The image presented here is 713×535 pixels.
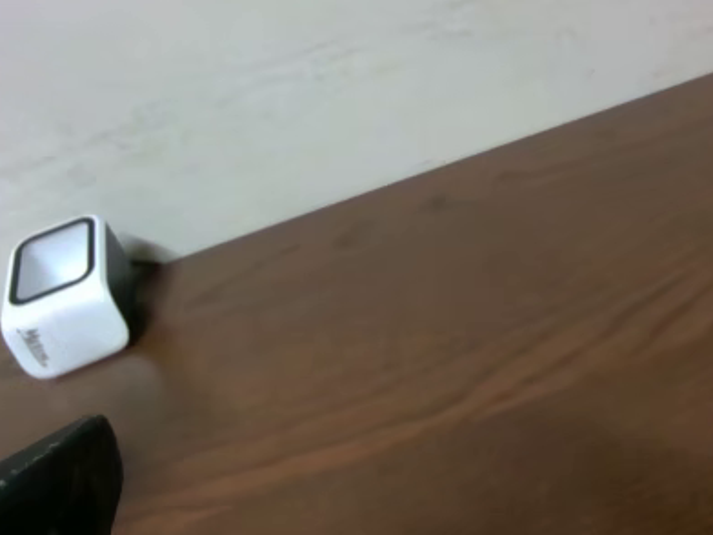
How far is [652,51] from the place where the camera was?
55.7 cm

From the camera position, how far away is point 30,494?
3.03 inches

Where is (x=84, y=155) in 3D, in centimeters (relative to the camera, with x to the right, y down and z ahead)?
(-25.1, -10.5, 56.9)

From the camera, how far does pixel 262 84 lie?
0.548m

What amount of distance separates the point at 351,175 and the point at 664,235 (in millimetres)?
310

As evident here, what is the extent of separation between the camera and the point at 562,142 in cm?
55.5

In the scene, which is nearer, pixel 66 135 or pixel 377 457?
pixel 377 457

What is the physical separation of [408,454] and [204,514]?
0.116 m

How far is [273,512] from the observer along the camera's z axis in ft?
1.031

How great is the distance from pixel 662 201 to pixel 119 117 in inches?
18.57

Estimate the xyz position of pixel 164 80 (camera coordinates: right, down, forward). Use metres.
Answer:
(-0.171, -0.168, 0.541)

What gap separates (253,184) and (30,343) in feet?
0.770

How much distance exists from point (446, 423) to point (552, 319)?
0.096 metres

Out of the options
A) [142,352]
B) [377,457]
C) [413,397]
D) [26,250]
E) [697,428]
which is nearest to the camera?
[697,428]

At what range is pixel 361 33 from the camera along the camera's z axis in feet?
1.745

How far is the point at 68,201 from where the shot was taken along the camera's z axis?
1.934 feet

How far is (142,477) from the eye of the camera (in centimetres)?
37.2

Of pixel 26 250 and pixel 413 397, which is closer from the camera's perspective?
pixel 413 397

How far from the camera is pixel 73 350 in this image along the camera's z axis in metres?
0.498

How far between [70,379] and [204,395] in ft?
0.488

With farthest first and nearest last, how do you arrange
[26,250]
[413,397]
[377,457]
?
1. [26,250]
2. [413,397]
3. [377,457]

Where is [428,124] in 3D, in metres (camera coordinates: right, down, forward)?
(0.072, -0.142, 0.577)

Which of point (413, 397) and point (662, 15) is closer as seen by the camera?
point (413, 397)
